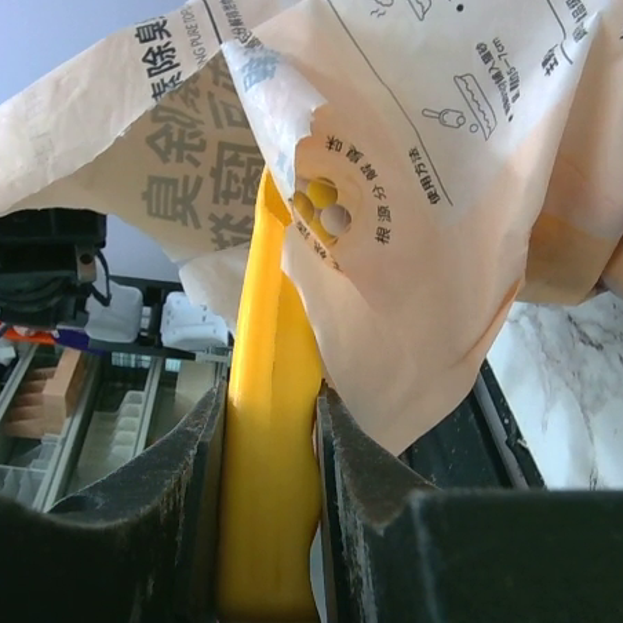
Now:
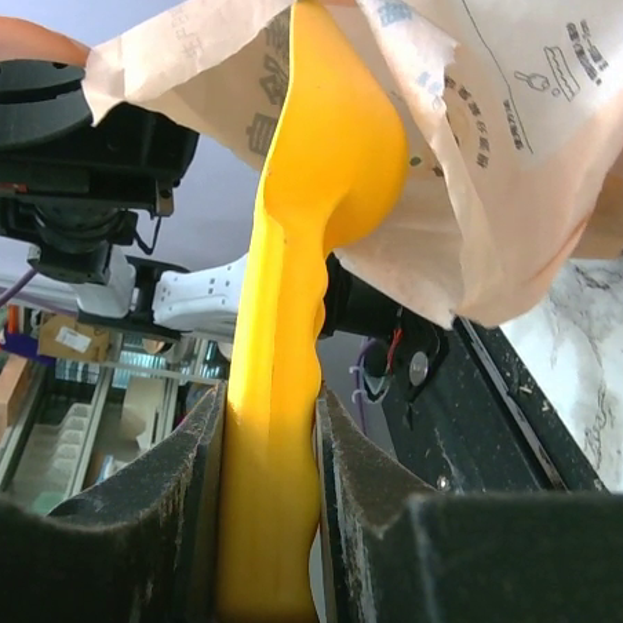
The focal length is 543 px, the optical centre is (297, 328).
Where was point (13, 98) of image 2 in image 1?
out of view
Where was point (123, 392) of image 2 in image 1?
[175, 376]
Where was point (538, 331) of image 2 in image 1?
[530, 384]
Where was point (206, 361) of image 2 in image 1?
hidden
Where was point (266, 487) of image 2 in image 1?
moved
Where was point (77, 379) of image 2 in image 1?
[131, 365]
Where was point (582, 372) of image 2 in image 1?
[573, 447]
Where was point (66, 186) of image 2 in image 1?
out of view
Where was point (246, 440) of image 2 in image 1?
moved
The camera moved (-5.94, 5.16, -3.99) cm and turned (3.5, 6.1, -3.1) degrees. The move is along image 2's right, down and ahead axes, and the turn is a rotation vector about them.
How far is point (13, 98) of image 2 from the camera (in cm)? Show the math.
Same point in image 1: out of view, so can't triangulate
Depth: about 25.9 cm
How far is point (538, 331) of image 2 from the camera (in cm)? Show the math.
Same point in image 1: (530, 384)
Lens distortion: small
Without the rotation = (530, 384) rotated by (-3.5, -6.1, 3.1) degrees = (462, 426)
Parallax in y = 426 - 331 = 95 px
Pixels from centre = 426 - 328 = 98 px
Depth = (focal length * move down - pixels from centre * move ahead) / parallax = (543 * 5.16 - 98 * (-3.99)) / 95 = (2801.88 - (-391.02)) / 95 = 3192.9 / 95 = 33.6 cm
